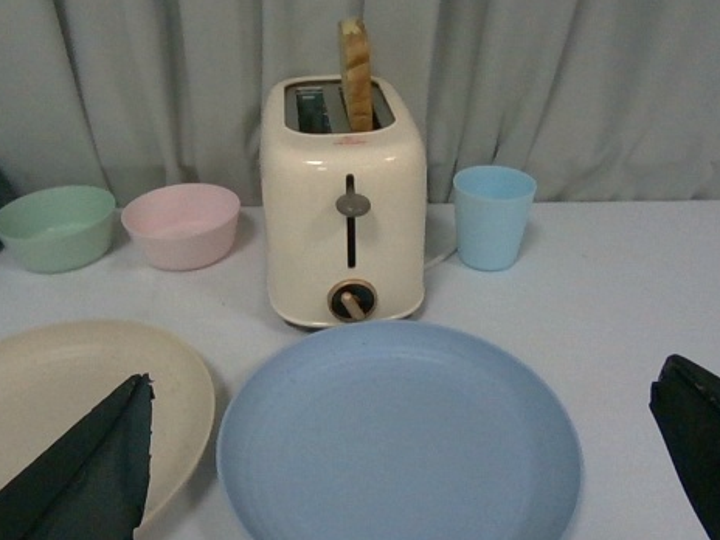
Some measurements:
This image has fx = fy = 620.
Q: What's the camera's distance to the light blue plate at <398, 458>?
A: 0.410 m
Q: Between the spot at <478, 415> and the spot at <466, 191>, which is at greater depth?
A: The spot at <466, 191>
Q: Relative to the camera, is the spot at <241, 494> farther off than the spot at <556, 62>? (Y/N)
A: N
